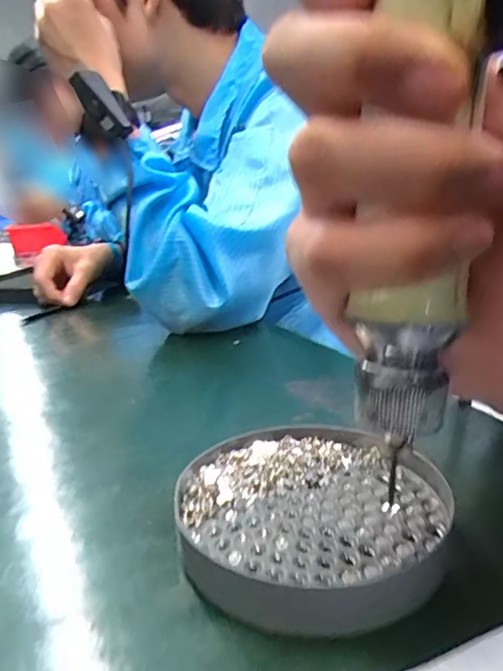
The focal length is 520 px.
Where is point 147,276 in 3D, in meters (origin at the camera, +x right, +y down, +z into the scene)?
(-0.102, -0.059, 0.516)

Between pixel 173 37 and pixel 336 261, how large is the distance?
2.258 ft

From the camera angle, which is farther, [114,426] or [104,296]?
[104,296]

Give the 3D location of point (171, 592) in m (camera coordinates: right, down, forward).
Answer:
(-0.030, 0.098, 0.199)

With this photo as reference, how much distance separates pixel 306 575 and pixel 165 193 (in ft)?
1.394

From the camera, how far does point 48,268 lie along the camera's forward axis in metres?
0.763

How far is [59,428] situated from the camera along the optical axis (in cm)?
34.2

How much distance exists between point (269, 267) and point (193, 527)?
13.64 inches

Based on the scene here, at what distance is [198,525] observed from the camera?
219mm

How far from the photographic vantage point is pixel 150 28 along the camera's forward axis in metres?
0.603

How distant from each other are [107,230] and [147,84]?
0.889 m

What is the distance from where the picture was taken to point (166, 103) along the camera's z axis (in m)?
0.861

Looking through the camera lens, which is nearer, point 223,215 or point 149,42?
point 223,215

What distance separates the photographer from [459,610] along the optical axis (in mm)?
182

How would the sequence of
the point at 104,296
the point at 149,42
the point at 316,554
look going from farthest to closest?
the point at 104,296, the point at 149,42, the point at 316,554

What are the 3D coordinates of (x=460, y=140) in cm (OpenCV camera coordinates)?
(5.0, -4.6, 12.5)

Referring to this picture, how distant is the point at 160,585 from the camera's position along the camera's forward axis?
0.203 metres

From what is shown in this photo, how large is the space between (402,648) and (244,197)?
446 millimetres

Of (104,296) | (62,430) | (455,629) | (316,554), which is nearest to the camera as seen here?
(455,629)

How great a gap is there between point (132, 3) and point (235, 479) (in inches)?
18.69

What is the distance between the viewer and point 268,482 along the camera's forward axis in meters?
0.244

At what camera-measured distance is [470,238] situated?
0.425 ft
